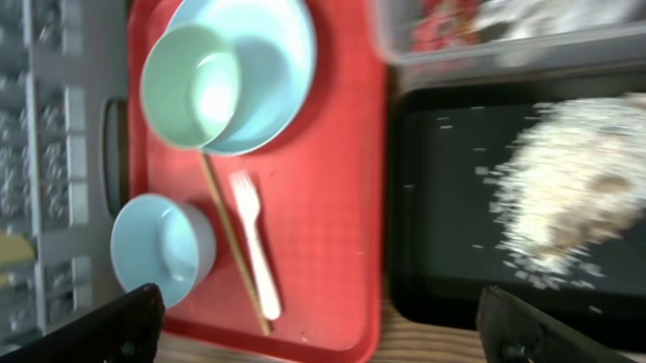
Operator: What distance is the black tray at (443,202) from the robot's fingertips in m? No need to be exact.
Robot: 0.22
